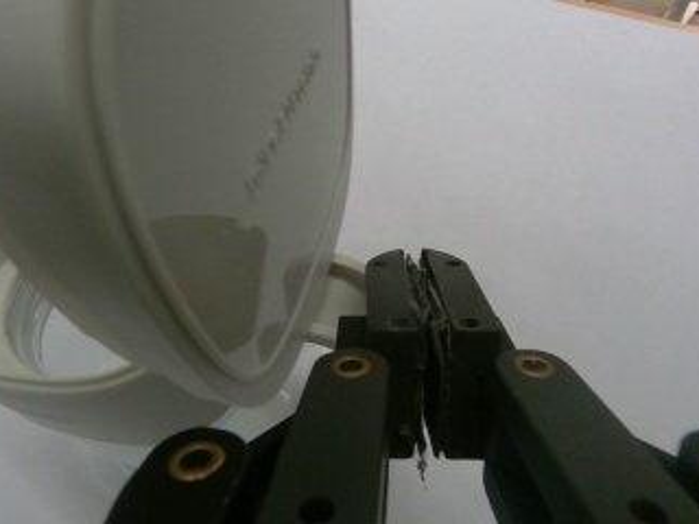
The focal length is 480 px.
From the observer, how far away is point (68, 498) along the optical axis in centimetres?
18.1

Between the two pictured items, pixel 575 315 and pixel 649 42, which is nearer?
pixel 575 315

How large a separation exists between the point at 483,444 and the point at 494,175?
0.199 m

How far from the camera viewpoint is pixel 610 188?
239 millimetres

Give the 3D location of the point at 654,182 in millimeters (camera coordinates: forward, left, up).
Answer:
(238, -159, 42)

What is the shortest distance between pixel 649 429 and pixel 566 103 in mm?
194

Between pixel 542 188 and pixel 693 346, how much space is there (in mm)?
101

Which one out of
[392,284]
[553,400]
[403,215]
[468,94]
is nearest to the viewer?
[553,400]

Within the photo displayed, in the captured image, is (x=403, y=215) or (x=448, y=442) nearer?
(x=448, y=442)

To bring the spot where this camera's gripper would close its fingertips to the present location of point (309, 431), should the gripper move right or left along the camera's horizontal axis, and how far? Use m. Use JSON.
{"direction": "left", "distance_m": 0.019}

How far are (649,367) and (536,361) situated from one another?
148 millimetres

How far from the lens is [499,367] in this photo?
7.0cm

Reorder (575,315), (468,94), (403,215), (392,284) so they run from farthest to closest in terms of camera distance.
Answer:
(468,94) → (403,215) → (575,315) → (392,284)

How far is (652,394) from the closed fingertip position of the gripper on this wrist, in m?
0.131

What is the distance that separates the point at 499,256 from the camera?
22.2 centimetres

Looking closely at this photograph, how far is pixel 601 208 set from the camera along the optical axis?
232mm

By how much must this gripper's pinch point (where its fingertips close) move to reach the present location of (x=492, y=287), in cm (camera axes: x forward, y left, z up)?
(10.2, -5.1, -0.5)

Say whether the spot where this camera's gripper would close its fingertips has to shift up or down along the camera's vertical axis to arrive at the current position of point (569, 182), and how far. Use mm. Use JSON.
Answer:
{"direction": "up", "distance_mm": 48}

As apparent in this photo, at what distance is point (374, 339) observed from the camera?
0.265 feet

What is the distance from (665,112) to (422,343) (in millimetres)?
271

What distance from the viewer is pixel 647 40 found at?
310 millimetres

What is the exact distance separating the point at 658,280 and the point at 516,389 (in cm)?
18.3

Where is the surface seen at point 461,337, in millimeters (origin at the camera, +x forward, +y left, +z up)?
(78, -19, -12)

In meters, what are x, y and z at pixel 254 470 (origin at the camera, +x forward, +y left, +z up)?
(0.059, 0.012, -0.026)

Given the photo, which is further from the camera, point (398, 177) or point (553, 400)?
point (398, 177)

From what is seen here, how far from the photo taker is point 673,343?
0.618 feet

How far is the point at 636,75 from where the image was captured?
28.9 cm
